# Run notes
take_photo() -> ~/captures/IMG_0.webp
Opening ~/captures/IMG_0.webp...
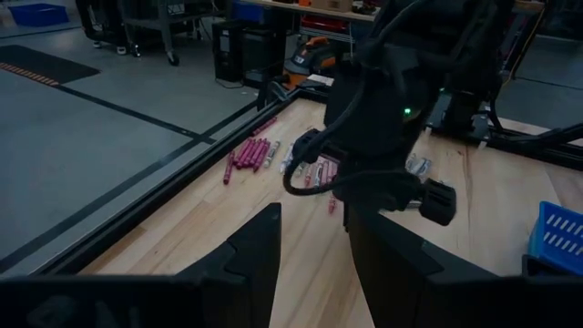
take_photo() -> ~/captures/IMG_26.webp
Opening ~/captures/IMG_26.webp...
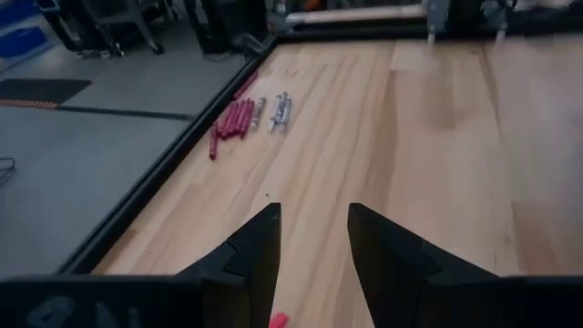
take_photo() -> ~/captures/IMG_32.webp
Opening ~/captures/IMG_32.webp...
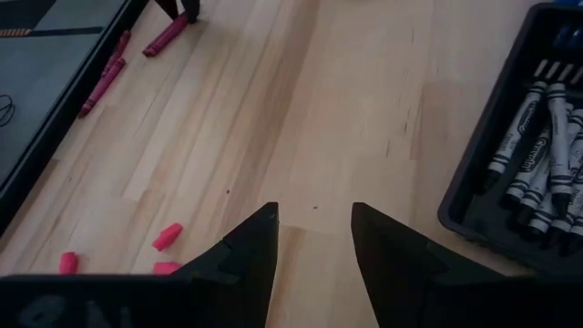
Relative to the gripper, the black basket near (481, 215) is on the right.
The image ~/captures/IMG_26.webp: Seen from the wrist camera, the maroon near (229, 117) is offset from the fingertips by 11 cm to the left.
